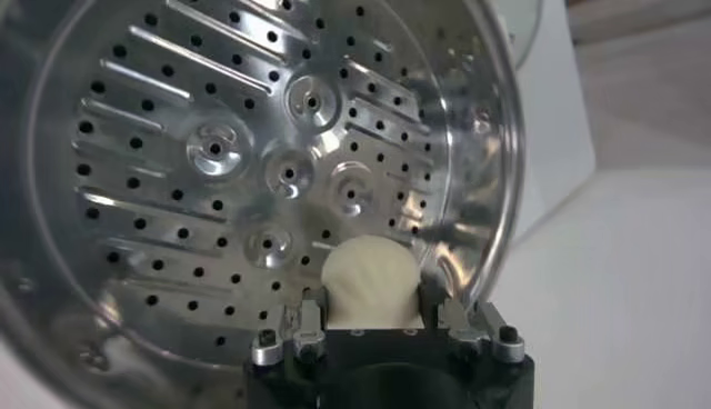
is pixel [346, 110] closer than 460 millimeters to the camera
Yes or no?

yes

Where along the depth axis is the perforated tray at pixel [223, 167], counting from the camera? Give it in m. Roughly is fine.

0.23

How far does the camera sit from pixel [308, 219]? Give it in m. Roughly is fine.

0.26

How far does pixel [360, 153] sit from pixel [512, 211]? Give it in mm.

118

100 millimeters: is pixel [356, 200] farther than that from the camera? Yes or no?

yes

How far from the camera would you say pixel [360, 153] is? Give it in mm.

274

